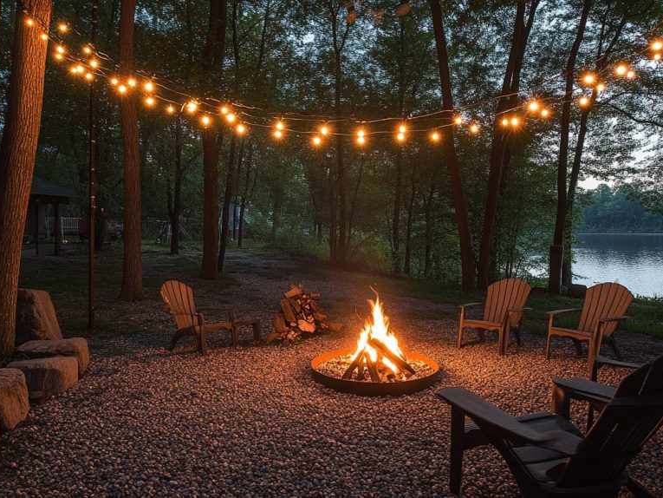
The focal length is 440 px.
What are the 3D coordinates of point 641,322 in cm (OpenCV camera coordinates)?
(500, 118, 701)

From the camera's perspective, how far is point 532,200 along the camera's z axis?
13.5 m

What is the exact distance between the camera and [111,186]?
55.1 feet

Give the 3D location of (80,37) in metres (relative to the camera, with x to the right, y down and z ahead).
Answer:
(-6.56, -5.51, 11.54)

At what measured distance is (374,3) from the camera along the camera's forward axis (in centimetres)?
1359

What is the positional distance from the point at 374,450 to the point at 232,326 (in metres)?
2.82

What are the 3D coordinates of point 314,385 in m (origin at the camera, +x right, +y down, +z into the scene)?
(-0.15, 1.23, 3.96)

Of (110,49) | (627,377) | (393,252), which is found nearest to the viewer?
(627,377)

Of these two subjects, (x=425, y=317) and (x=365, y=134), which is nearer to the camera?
(x=365, y=134)

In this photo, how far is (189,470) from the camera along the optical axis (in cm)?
250

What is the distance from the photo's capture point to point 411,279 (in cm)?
1369

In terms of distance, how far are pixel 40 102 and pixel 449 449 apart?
187 inches

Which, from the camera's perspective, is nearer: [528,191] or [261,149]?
[528,191]

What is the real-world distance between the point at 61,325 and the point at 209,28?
285 inches

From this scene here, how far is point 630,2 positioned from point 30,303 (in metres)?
13.8

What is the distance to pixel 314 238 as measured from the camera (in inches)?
968

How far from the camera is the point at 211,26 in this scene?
384 inches

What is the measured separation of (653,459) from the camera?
2603 mm

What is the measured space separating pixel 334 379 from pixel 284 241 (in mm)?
20180

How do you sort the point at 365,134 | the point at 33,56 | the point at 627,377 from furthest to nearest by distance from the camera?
the point at 365,134 → the point at 33,56 → the point at 627,377

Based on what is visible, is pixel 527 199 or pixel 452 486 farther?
pixel 527 199

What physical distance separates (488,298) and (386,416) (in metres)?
2.96

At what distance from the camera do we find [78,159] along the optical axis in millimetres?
16483
